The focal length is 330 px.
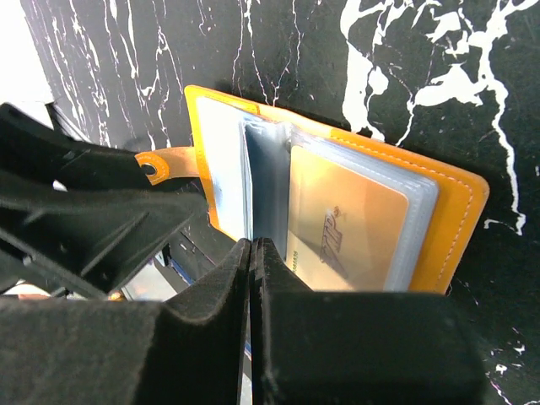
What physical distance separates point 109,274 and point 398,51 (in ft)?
0.61

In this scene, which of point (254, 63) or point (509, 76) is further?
point (254, 63)

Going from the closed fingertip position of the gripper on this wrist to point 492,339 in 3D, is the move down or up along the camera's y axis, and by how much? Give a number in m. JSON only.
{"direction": "down", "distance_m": 0.031}

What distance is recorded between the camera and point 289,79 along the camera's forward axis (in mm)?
141

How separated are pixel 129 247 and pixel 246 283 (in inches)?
5.14

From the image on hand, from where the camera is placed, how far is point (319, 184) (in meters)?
0.14

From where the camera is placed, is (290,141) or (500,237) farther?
(290,141)

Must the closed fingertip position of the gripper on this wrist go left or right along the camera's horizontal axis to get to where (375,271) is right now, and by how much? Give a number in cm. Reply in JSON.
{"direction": "right", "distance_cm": 4.9}

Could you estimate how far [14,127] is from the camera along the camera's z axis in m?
0.19

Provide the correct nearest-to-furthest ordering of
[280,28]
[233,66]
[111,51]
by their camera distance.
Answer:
[280,28] → [233,66] → [111,51]

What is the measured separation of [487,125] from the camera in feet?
0.30

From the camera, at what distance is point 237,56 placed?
0.528 ft

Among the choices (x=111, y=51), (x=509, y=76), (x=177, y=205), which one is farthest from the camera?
(x=111, y=51)

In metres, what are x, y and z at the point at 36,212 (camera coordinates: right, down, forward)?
(-0.112, 0.003, 0.157)

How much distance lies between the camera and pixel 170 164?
0.695ft

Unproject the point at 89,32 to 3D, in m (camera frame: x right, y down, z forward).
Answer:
(-0.165, -0.158, 0.300)

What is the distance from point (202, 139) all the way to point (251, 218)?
56 mm

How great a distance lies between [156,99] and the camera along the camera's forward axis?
0.813 ft

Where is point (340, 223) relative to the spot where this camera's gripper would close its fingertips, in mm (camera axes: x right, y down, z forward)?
(36, -10, -15)

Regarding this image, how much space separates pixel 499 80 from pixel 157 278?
47.6 centimetres

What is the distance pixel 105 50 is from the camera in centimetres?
28.7

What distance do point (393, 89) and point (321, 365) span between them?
0.10m

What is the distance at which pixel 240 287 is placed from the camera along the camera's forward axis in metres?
0.09

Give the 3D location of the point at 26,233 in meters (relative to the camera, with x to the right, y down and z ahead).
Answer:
(-0.119, 0.013, 0.160)

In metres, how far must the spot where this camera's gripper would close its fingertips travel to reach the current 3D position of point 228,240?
0.10

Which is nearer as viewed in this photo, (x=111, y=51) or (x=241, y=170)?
(x=241, y=170)

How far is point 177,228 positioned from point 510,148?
16.7 centimetres
